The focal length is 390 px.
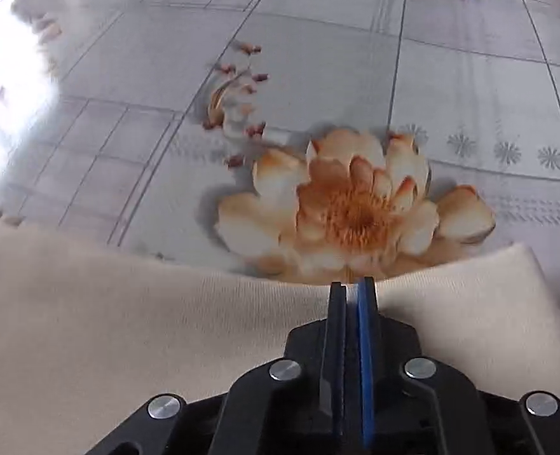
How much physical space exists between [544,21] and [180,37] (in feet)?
0.881

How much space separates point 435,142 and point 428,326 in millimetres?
95

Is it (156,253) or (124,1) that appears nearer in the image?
(156,253)

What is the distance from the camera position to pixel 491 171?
15.9 centimetres

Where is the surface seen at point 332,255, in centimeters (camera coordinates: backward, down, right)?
(-14.8, 1.1, 2.0)

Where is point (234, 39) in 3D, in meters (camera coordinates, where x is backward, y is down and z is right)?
(-0.216, -0.112, -0.031)

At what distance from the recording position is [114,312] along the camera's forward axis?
0.128 metres

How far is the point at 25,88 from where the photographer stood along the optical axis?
20.9cm

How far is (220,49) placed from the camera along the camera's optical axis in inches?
8.32

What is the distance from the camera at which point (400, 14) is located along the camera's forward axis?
22.7cm

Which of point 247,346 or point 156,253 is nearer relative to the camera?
point 247,346

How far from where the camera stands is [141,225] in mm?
157

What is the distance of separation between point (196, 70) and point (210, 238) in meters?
0.105

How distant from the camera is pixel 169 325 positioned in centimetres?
12.7

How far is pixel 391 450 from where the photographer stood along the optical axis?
64mm

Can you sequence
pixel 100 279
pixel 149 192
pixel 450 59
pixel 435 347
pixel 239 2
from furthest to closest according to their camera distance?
pixel 239 2 > pixel 450 59 > pixel 149 192 > pixel 100 279 > pixel 435 347

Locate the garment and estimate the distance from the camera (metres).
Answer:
[68, 319], 0.128 metres

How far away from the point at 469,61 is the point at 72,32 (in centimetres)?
27.7
